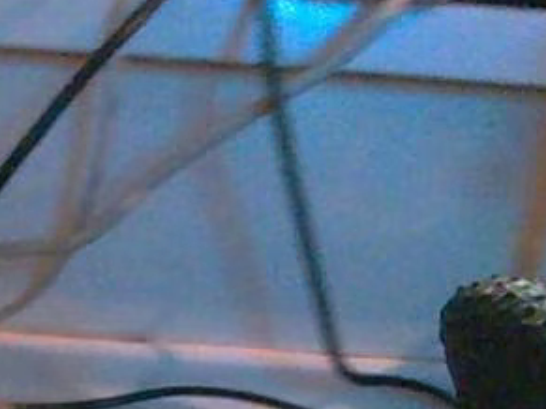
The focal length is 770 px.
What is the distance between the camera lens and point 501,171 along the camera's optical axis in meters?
0.421

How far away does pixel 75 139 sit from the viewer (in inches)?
14.81

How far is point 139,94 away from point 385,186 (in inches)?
5.36

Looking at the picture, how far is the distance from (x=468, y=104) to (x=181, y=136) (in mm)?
146

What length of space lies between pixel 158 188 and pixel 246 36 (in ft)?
0.289

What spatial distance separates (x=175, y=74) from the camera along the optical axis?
14.81 inches

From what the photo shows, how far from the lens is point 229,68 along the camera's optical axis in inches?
14.94

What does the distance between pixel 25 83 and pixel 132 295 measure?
0.421 feet

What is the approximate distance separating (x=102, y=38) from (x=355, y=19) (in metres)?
0.119

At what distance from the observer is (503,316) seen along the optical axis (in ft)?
0.303

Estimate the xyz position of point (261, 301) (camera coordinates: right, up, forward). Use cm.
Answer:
(-0.7, -5.4, 42.4)

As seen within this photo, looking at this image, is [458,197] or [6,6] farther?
[458,197]

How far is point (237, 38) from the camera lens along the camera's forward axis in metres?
0.374

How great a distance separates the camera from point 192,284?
0.417m

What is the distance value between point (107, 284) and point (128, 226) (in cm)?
3.7

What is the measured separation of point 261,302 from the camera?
16.73 inches

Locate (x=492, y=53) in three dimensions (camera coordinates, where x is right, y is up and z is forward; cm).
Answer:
(10.5, 7.3, 40.0)

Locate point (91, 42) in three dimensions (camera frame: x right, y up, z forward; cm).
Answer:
(-8.8, 7.8, 36.4)

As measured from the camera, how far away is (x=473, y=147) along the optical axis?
1.363ft
